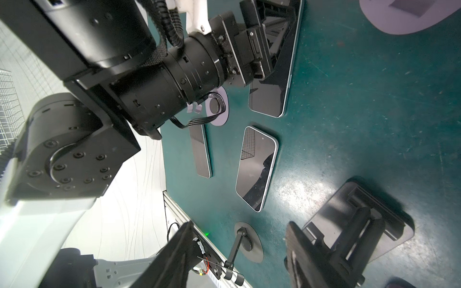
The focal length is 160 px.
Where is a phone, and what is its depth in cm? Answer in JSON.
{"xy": [260, 145], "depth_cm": 28.3}
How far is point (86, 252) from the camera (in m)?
0.580
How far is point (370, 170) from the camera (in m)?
0.182
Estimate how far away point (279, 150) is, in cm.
26.5
